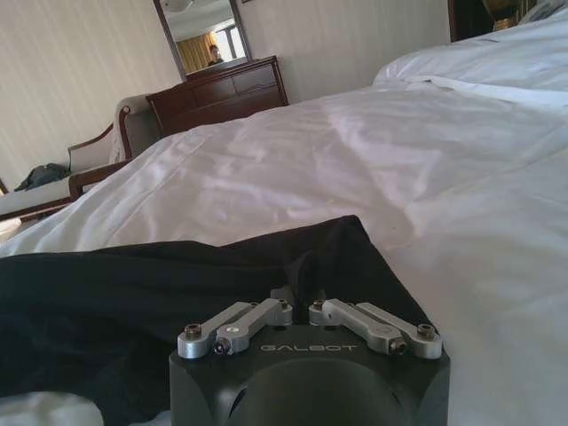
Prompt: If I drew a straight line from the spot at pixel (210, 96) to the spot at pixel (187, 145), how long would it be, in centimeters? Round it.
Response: 205 centimeters

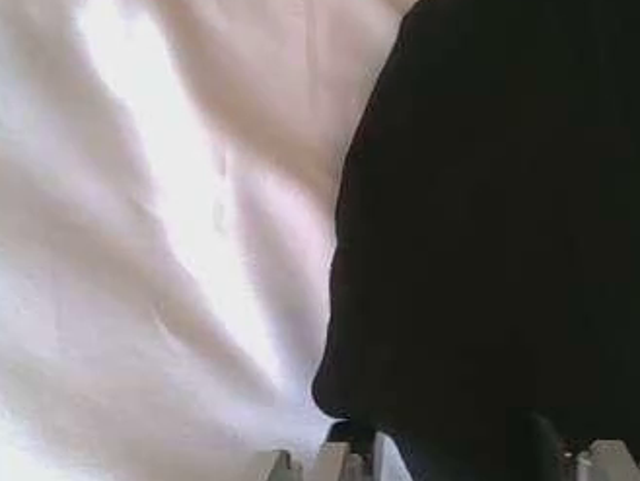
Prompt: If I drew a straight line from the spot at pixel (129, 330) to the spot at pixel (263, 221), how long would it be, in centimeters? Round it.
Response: 5 centimeters

